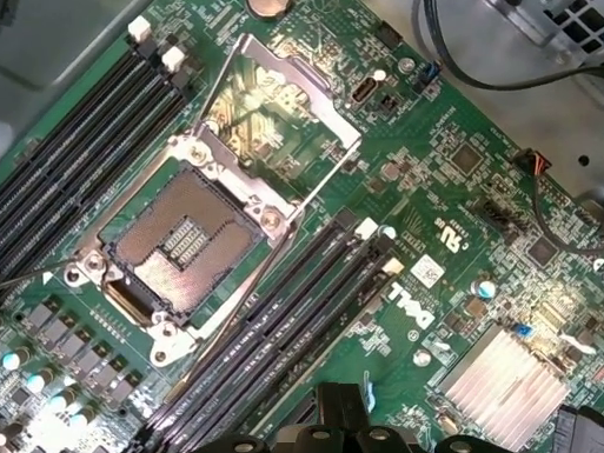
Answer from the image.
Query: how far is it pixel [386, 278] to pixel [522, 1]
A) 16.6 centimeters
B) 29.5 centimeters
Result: A) 16.6 centimeters
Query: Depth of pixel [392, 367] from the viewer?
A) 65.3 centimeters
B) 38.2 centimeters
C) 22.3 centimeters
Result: C) 22.3 centimeters
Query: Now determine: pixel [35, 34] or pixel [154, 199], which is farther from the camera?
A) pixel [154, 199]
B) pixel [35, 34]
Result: A) pixel [154, 199]
